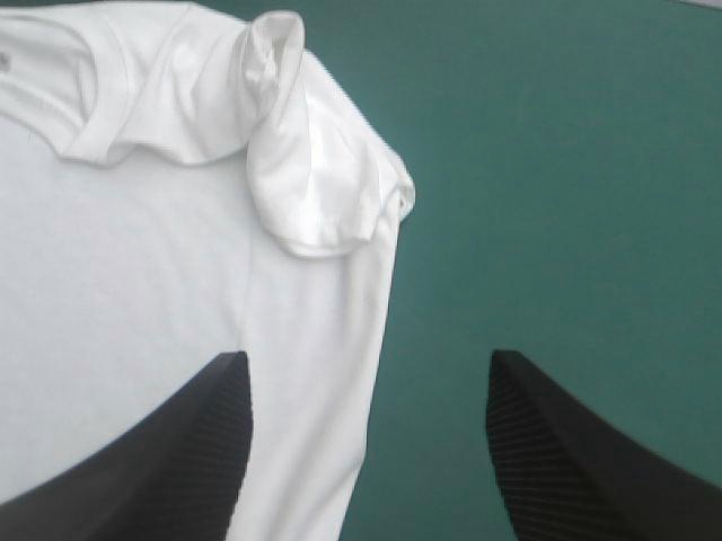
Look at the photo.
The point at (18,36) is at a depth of 40.7 cm.
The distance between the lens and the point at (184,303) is 36.9 cm.
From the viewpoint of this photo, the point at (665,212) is 42.9 cm away.
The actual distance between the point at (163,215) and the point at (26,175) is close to 9.4 cm.
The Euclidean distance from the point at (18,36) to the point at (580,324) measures 45.4 cm.
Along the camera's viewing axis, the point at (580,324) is 39.8 cm out.
